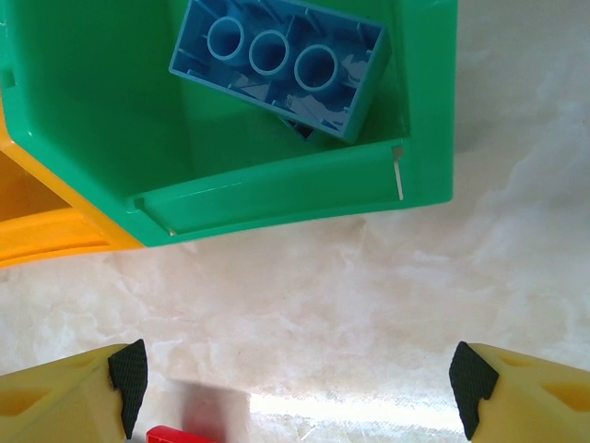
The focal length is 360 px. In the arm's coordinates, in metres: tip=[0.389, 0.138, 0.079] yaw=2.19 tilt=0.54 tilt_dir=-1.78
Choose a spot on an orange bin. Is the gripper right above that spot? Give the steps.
Orange bin: pixel (48, 221)
Spot straight below the gripper: (355, 297)
Gap right in the picture ≈ -0.122 m
Gap up in the picture ≈ 0.033 m
Picture right, in the arm's axes = (cos(yaw), sin(yaw)) = (cos(2.19), sin(2.19)) = (-0.580, 0.814)
Picture up, in the arm's axes = (-sin(yaw), cos(yaw)) = (-0.814, -0.580)
Move = gap right * picture right + gap up * picture up = -0.122 * (-0.580, 0.814) + 0.033 * (-0.814, -0.580) = (0.044, -0.118) m
New position = tip + move = (0.389, 0.138) + (0.044, -0.118) = (0.433, 0.020) m
Length of the move = sqrt(0.044^2 + (-0.118)^2) = 0.126 m
Lined up (within 0.02 m)? 0.126 >= 0.02, so no
